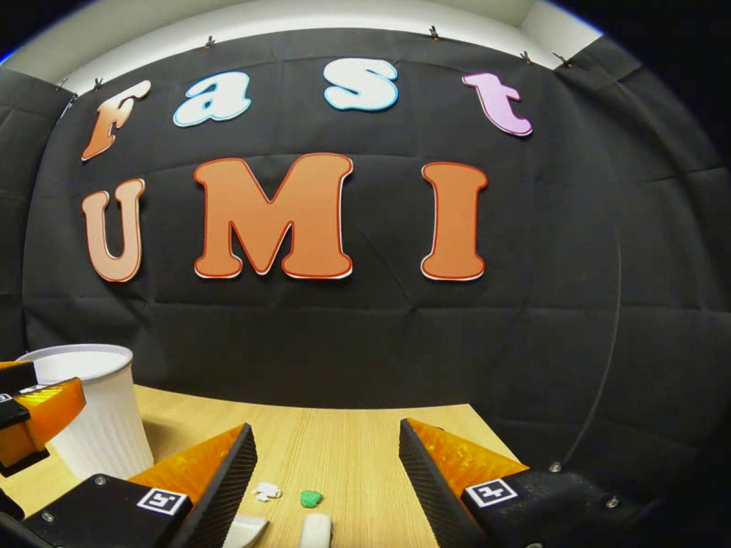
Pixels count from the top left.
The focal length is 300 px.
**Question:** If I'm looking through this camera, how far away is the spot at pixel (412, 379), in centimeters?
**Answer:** It's about 67.5 centimeters away.

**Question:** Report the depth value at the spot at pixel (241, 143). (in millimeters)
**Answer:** 594 millimeters, roughly.

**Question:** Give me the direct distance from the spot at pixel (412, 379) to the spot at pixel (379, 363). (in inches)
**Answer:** I'd say 3.9 inches.

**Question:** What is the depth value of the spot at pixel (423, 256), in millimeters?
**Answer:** Looks like 652 millimeters.

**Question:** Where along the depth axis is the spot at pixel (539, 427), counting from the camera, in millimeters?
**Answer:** I'd say 744 millimeters.

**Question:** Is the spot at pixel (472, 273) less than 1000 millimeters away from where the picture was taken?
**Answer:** yep

